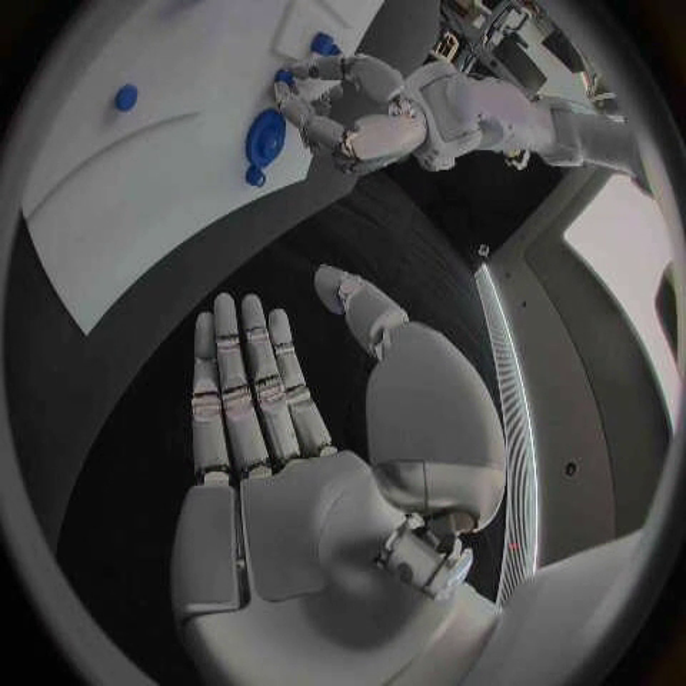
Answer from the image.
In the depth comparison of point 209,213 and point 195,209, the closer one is point 195,209.
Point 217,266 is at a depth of 24.7 centimetres.
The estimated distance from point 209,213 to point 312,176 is 26.3 centimetres.
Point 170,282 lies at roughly 16.9 centimetres from the camera.
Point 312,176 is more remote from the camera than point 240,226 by 10.3 centimetres.
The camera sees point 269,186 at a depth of 24.0 centimetres.
